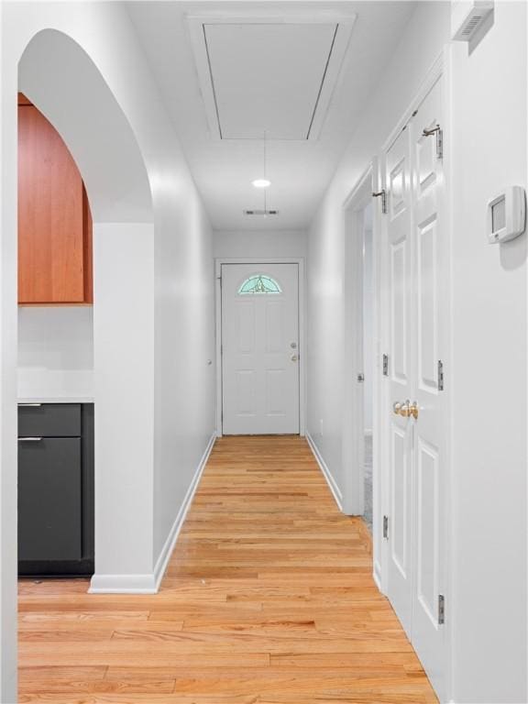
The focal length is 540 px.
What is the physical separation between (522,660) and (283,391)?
5.40 metres

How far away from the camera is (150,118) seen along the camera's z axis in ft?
8.50

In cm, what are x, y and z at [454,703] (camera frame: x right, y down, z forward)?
(57, 106, 163)

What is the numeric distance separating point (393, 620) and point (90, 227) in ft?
7.48

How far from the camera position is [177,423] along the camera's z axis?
11.2 feet

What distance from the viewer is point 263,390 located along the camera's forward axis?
6586 millimetres

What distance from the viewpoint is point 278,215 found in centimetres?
573

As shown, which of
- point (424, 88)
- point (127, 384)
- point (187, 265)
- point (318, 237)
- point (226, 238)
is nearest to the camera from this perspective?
point (424, 88)

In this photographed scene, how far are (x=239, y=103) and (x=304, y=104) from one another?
357 mm

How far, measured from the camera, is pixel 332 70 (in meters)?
2.58

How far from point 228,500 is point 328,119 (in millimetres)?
2693

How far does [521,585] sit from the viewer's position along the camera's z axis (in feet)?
4.02

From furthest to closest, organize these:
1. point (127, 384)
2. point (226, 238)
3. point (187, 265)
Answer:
point (226, 238) > point (187, 265) > point (127, 384)

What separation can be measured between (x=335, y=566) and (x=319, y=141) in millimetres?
2605

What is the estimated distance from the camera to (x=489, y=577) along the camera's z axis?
1.40 meters

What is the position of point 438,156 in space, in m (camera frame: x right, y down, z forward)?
(0.56, -0.63, 1.75)

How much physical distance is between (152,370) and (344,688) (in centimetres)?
153

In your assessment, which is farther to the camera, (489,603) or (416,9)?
(416,9)

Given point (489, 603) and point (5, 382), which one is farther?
point (489, 603)

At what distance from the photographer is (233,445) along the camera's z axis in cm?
603

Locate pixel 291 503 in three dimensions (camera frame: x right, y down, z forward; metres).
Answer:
(0.20, 1.11, 3.96)

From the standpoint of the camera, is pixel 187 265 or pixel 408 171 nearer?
pixel 408 171

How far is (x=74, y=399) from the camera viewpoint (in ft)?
8.81
